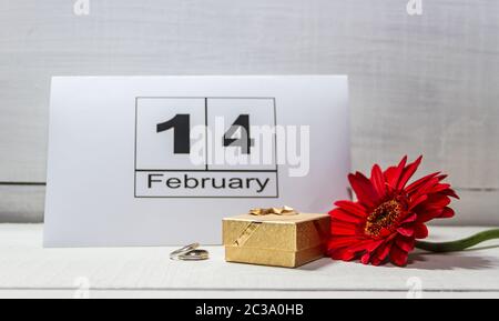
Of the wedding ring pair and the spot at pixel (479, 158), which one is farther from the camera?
the spot at pixel (479, 158)
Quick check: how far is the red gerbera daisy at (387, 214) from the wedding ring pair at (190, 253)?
0.139 meters
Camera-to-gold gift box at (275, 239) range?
0.509 meters
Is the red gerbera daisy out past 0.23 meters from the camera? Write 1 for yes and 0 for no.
1
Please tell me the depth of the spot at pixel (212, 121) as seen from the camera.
0.622 meters
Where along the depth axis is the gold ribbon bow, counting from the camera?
0.547 meters
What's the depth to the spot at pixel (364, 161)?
0.724 meters
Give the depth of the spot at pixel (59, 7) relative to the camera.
0.716 meters
